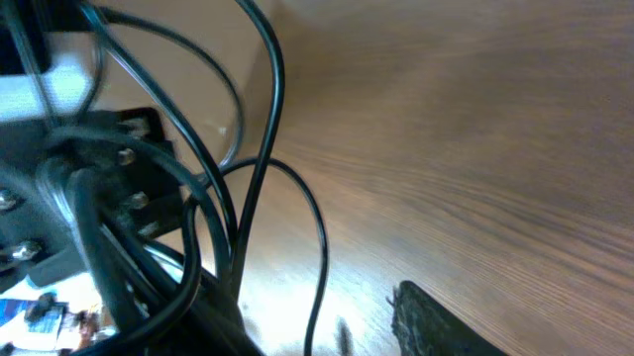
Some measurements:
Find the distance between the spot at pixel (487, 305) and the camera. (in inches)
Roughly 9.9 inches.
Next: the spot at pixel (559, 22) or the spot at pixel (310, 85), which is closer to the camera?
It's the spot at pixel (559, 22).
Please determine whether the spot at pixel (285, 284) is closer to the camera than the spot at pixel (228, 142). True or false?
true
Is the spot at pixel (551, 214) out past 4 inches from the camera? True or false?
true
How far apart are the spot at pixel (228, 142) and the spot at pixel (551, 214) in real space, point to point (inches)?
It's about 31.7 inches.
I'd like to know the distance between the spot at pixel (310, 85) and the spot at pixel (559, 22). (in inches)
~15.8 inches
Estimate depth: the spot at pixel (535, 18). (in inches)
It's about 11.3 inches away.
